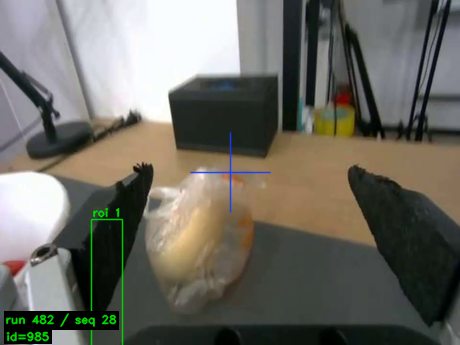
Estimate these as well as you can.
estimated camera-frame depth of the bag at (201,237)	221 millimetres
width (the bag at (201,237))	106 millimetres
